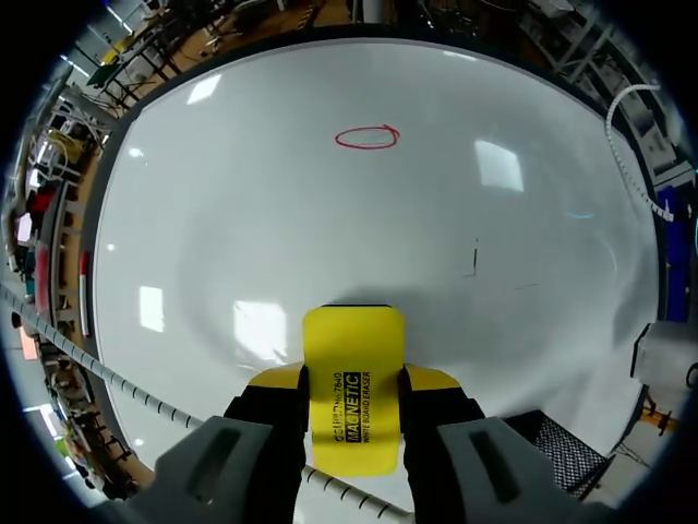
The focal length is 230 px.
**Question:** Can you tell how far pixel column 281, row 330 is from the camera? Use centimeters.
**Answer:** 13.7 cm

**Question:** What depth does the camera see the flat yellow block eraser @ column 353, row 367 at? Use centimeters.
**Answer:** 9.6 cm

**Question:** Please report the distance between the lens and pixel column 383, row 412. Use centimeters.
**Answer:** 9.1 cm

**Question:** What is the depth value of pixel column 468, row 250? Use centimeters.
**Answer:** 13.3 cm

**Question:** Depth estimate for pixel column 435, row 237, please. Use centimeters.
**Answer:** 13.5 cm

